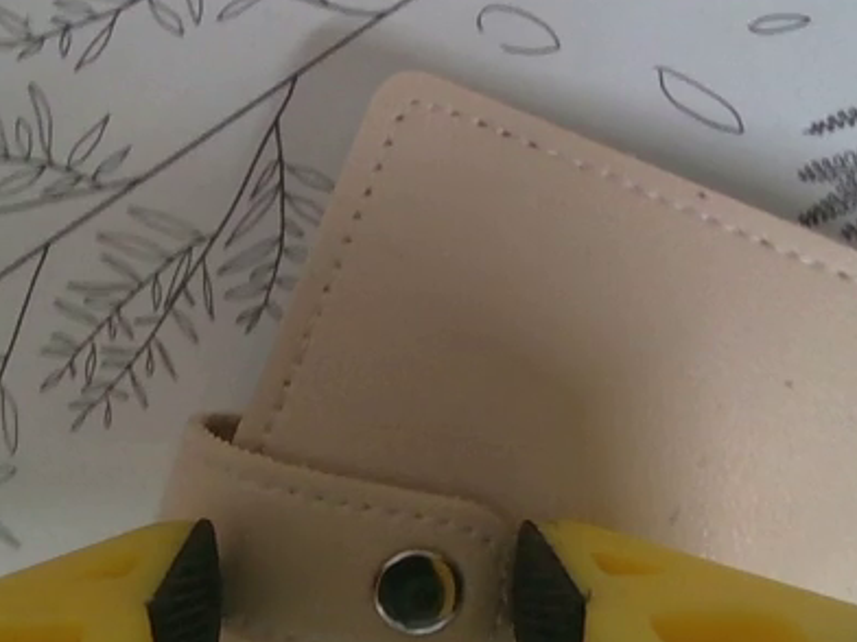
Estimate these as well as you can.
If you swept your gaze across the photo from one side edge to the other, which edge, right or left, should you start from to reach the card holder at (x=608, y=354) as late as possible?
(a) left
(b) right
a
To centre the card holder at (x=608, y=354) in the next shot, should the wrist yaw left or right?
(a) left
(b) right
b
